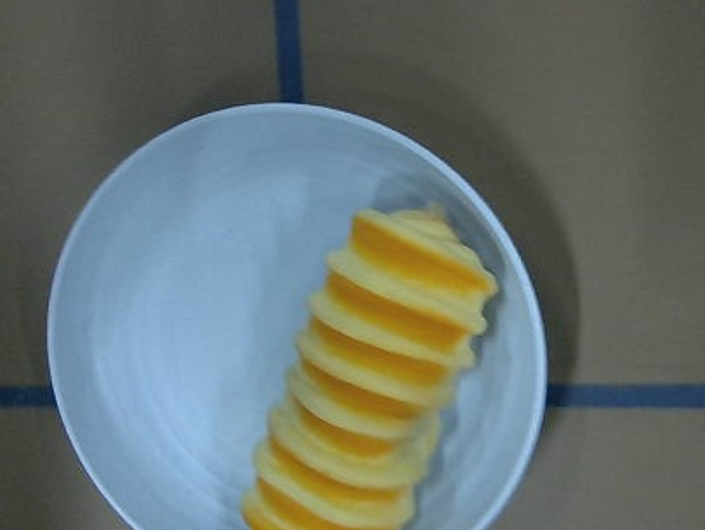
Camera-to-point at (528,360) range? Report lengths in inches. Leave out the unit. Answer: 12.5
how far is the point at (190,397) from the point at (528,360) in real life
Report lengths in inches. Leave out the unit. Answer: 6.0
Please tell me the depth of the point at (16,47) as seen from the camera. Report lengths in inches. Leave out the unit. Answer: 14.3
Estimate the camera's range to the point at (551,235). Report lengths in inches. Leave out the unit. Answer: 12.6
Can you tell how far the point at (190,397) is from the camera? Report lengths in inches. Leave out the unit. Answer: 14.5
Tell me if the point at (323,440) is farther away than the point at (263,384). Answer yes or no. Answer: No.
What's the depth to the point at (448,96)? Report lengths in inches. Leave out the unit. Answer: 12.6
